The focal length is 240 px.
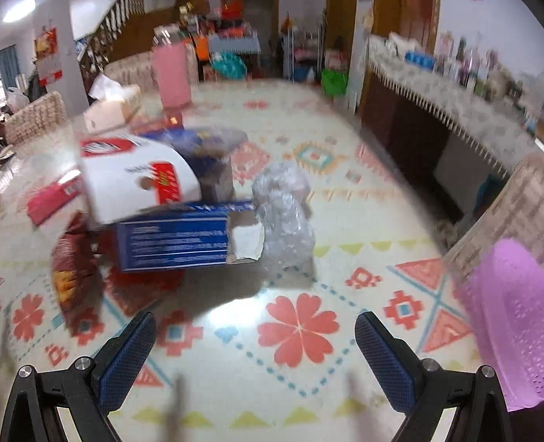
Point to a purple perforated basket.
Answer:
(514, 321)

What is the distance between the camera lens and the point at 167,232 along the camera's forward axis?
5.09 inches

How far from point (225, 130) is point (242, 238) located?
78 millimetres

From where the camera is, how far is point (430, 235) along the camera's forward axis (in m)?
0.213

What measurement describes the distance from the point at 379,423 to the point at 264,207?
18.3 centimetres

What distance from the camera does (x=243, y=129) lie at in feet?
1.138

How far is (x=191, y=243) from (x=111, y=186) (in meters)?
0.058

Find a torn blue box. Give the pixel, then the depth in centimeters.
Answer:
[182,241], 13.3 centimeters

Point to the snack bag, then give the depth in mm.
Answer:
(75,266), 125 mm

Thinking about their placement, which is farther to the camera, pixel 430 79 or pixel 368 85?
pixel 368 85

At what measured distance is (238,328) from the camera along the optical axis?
143 mm

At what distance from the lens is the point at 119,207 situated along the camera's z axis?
0.341ft

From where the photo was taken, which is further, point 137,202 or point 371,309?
point 371,309

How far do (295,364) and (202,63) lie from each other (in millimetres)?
2842

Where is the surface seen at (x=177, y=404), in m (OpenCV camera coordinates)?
(-0.055, 0.108, 0.103)

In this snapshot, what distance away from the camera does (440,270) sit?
181 millimetres

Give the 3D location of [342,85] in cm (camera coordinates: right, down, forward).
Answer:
(90.4, -171.8, 258.1)

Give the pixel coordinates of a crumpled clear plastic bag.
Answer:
(286, 218)

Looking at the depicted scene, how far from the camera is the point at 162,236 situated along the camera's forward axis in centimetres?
12.8

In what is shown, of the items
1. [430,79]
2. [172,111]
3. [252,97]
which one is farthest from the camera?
[430,79]

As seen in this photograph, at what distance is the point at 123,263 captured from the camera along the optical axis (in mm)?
118
